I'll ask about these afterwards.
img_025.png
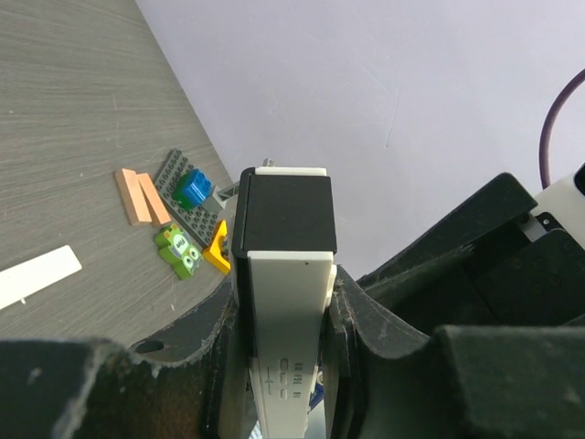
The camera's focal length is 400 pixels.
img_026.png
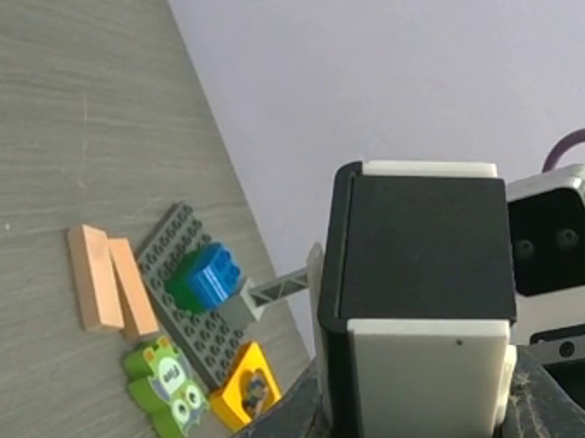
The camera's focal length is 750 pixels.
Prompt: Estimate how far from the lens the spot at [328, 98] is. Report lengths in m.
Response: The depth is 0.869 meters.

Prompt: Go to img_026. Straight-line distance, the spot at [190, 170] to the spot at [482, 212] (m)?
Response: approx 0.698 meters

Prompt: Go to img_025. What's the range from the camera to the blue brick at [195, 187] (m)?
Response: The blue brick at [195, 187] sits about 0.596 meters away.

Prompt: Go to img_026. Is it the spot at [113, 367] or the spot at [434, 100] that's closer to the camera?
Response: The spot at [113, 367] is the nearer one.

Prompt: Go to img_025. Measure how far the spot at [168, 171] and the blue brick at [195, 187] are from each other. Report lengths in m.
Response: My estimate is 0.057 meters.

